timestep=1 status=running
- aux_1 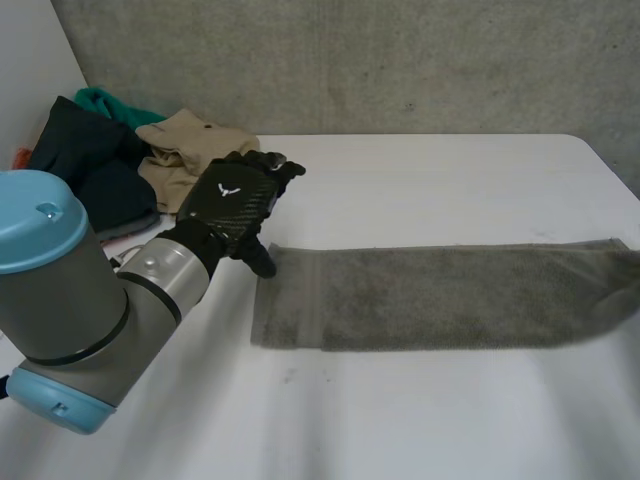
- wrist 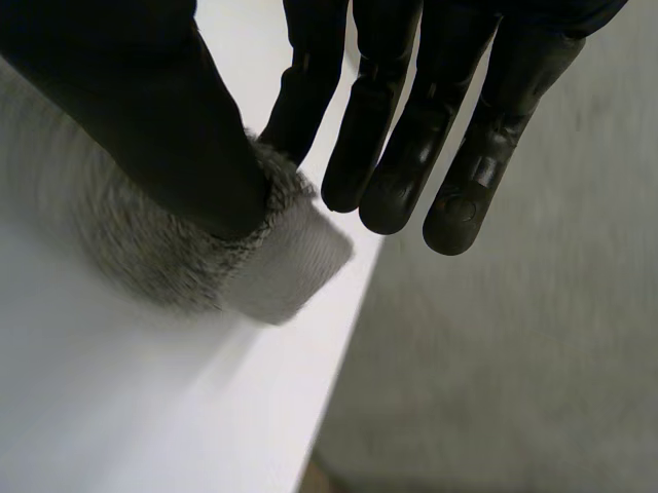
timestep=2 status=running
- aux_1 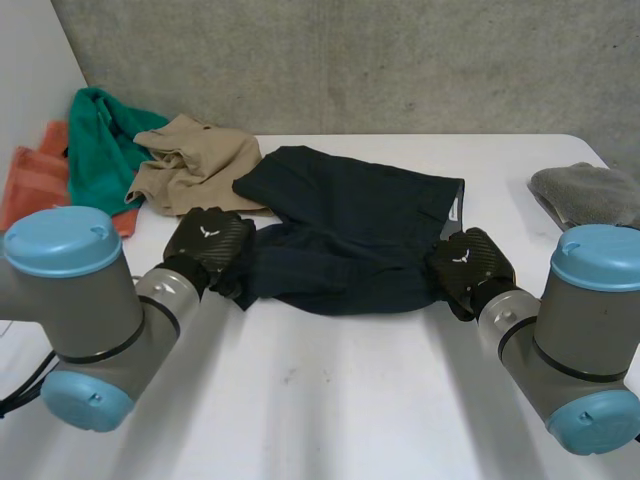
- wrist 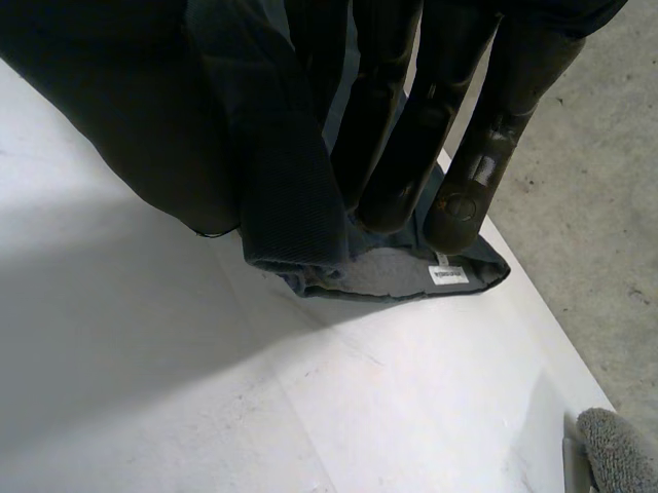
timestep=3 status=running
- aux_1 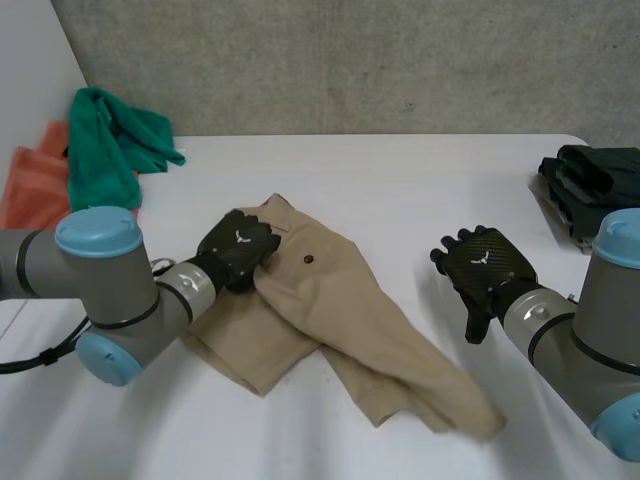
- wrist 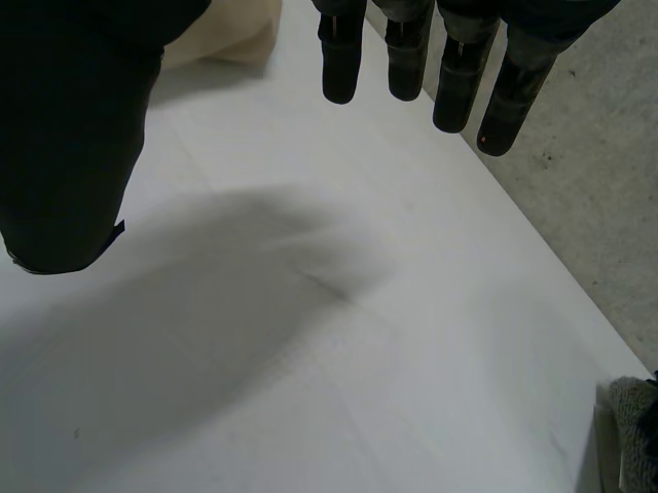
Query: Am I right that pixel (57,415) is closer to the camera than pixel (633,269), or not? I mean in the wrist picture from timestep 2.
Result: Yep.
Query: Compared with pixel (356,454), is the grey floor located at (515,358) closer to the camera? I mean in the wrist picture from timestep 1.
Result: Yep.
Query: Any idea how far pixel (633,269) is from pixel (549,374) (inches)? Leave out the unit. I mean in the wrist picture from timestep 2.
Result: 9.1
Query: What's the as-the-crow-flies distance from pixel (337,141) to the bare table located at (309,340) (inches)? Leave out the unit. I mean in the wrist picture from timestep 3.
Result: 7.9
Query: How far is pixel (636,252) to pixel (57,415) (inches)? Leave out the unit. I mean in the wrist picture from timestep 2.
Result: 25.7
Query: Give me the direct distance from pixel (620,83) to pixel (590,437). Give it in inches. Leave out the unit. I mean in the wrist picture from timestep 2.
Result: 17.5
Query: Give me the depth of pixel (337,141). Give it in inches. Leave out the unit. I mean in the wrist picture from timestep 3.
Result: 13.7
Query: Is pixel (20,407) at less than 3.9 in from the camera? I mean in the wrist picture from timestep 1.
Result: Nope.
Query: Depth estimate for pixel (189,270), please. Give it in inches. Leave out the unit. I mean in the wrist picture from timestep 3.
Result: 7.1
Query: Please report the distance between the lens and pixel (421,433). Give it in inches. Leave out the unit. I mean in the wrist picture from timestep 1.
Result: 38.8
